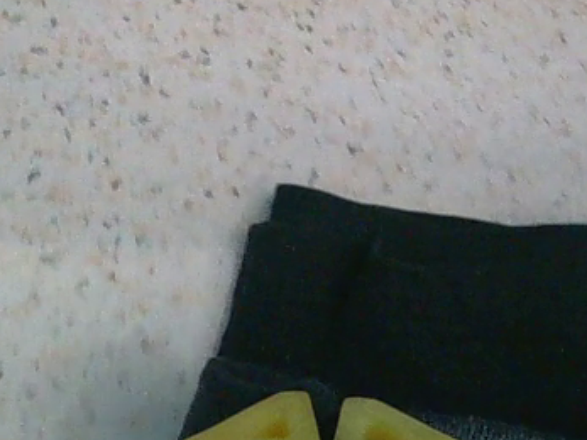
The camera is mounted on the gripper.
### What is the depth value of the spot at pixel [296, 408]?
86 millimetres

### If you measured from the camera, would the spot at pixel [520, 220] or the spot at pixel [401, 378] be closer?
the spot at pixel [401, 378]

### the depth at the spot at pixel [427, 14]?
243 millimetres

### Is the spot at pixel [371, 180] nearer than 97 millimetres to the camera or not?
nope

